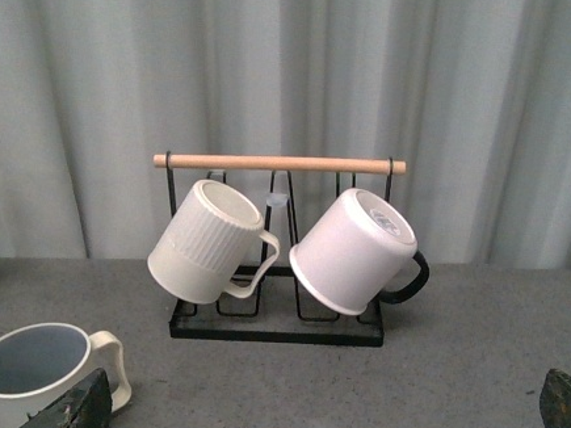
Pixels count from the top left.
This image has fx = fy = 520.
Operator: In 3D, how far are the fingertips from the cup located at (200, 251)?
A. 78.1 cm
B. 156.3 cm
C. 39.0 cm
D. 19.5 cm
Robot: C
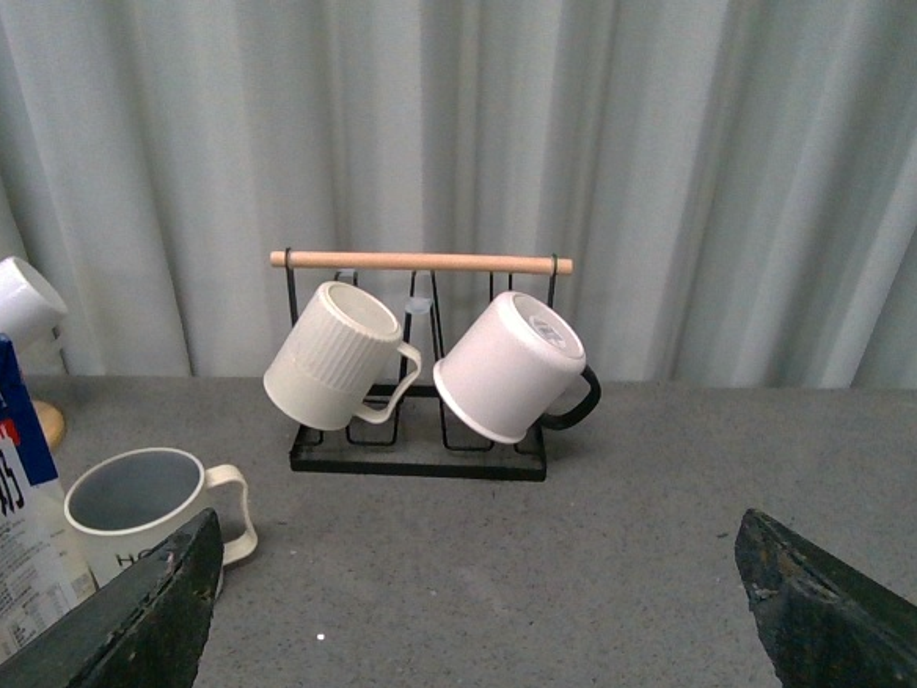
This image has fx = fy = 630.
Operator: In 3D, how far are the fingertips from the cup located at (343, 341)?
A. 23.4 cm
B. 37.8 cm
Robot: B
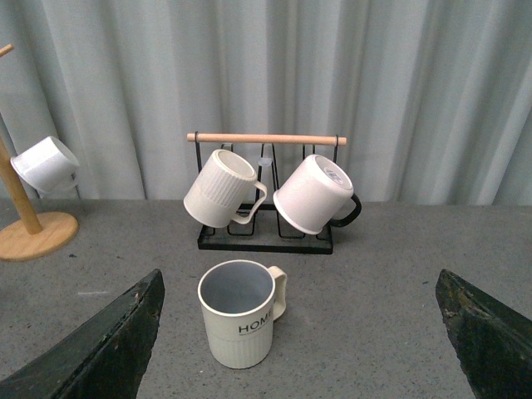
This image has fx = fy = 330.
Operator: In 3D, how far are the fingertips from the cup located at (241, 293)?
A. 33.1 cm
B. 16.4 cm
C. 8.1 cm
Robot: A
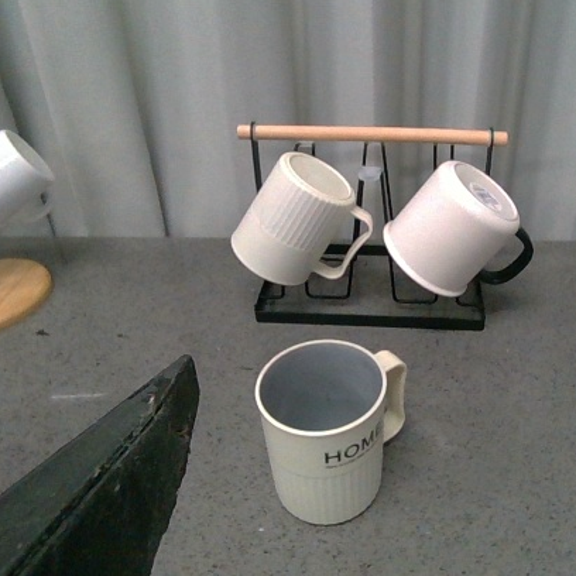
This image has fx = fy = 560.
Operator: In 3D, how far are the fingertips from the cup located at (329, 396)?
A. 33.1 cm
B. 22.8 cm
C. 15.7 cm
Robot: A
